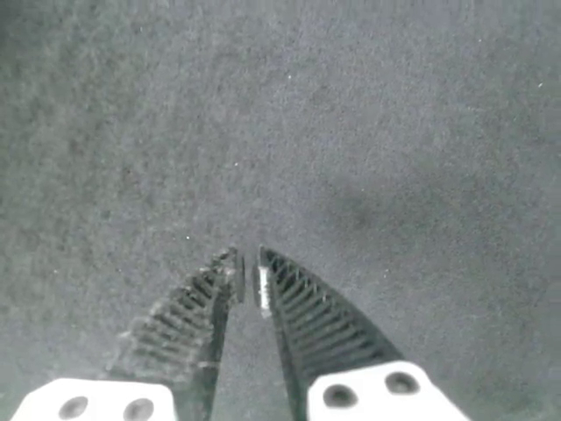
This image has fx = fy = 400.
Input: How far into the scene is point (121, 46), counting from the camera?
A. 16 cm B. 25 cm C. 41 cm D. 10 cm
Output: A.
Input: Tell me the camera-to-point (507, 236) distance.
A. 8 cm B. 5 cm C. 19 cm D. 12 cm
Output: C.
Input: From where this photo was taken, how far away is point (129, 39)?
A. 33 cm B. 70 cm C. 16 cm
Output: C.
